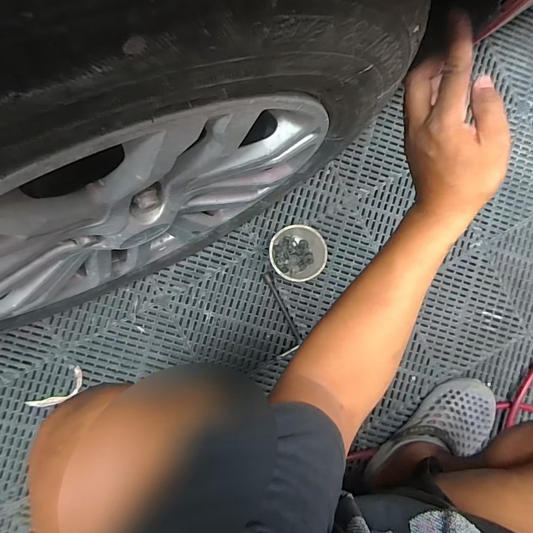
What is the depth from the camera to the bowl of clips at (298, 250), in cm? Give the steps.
Opposite edges: (268, 253), (327, 253)
True size across the line of sight ~ 10.3 cm
Apparent size = 327 - 268 = 59 px
Focal length ~ 340 px
Depth = focal length * true size / apparent size = 340 * 10.3 / 59 = 59.4 cm
